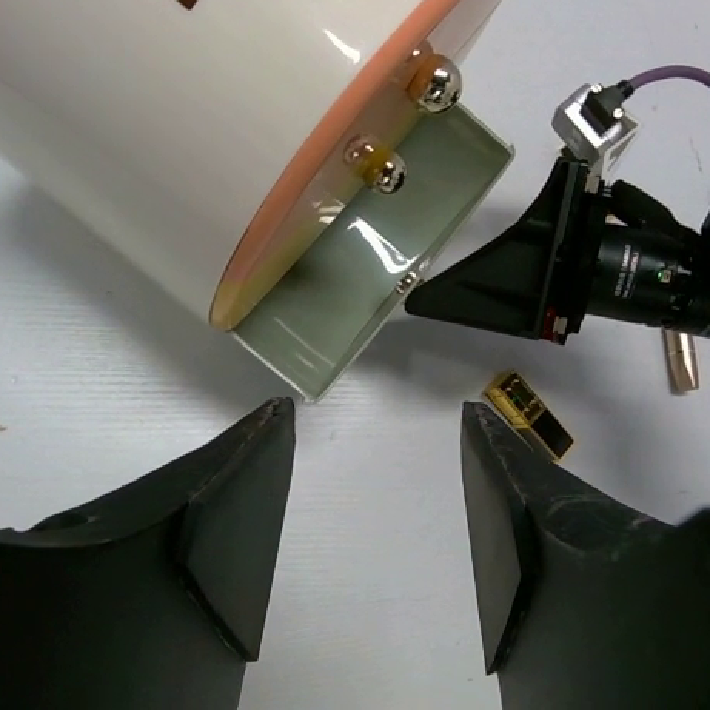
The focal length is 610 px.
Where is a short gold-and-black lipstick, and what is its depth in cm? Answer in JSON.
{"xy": [532, 418], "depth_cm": 44.5}
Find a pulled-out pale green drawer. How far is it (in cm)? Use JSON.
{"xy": [362, 264], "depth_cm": 35.7}
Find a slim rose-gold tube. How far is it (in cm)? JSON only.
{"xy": [681, 361], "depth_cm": 51.4}
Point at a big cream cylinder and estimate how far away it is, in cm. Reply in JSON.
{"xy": [147, 110], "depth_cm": 19.5}
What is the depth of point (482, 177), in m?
0.387
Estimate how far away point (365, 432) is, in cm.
42.3
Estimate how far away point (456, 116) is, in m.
0.386
